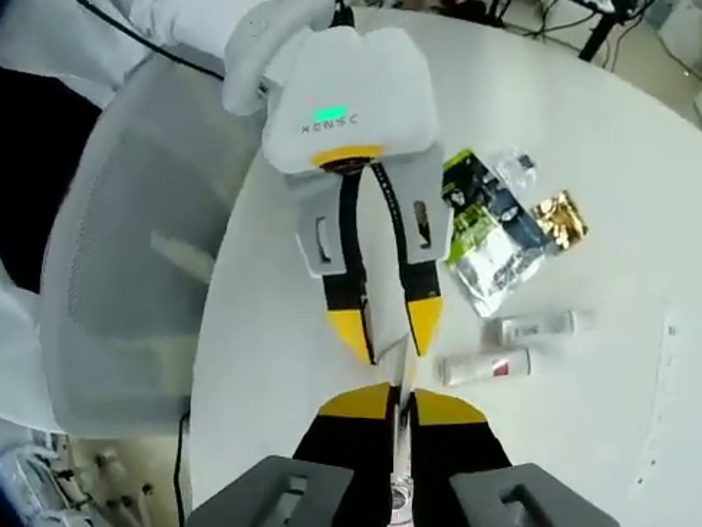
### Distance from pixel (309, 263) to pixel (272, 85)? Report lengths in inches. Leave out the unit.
4.1

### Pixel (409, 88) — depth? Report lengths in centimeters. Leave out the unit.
9.2

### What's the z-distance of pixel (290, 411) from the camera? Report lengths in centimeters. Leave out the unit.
28.2

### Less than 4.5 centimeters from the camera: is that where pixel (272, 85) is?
No

